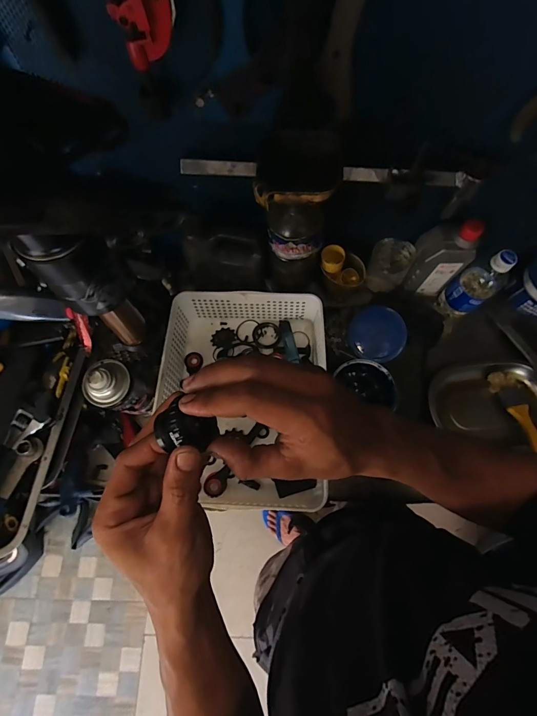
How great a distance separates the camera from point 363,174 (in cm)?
45.8

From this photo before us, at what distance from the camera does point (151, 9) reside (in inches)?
11.81

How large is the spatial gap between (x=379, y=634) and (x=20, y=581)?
1.489 metres

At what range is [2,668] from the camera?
1174 mm

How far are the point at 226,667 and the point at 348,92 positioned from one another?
0.565 meters

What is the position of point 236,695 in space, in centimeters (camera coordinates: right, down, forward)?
(-2.7, 28.7, 29.8)

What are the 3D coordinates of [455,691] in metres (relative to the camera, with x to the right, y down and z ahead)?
(0.102, 0.182, 0.192)

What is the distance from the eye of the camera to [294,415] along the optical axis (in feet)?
0.714

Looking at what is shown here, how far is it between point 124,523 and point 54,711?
58.02 inches

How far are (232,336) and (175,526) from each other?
16.64 inches

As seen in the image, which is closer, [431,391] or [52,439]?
[52,439]

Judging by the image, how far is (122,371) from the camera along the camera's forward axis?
460 millimetres

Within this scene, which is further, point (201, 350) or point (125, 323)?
point (201, 350)

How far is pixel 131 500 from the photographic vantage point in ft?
0.819

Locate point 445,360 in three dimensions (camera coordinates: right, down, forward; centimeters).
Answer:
(32.3, 0.4, 64.1)

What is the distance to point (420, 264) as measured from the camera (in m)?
0.579

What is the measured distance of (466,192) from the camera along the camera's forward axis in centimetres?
47.8

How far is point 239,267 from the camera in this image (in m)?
0.548

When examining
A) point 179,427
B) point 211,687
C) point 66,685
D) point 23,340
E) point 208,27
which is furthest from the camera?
point 66,685

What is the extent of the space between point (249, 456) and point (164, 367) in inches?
12.98

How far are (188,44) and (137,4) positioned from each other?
53 mm

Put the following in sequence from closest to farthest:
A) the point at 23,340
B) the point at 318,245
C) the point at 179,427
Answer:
1. the point at 179,427
2. the point at 318,245
3. the point at 23,340

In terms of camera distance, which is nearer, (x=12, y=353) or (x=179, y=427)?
(x=179, y=427)
